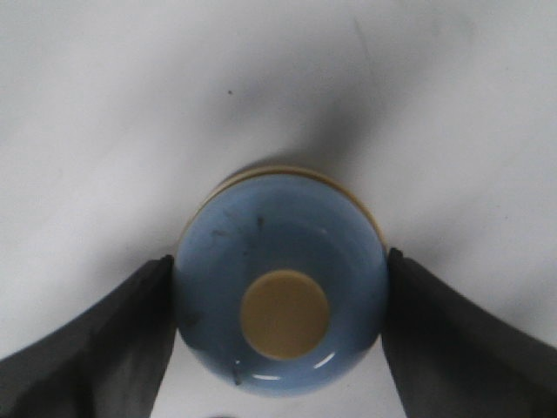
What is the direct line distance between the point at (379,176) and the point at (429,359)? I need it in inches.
About 2.4 inches.
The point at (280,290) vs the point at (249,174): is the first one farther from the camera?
Nope.
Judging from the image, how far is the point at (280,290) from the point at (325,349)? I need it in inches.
About 0.7 inches.
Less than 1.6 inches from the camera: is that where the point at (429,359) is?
Nope.
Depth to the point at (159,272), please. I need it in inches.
About 4.2 inches.
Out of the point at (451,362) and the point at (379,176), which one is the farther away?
The point at (379,176).
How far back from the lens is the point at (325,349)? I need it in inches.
About 3.8 inches.
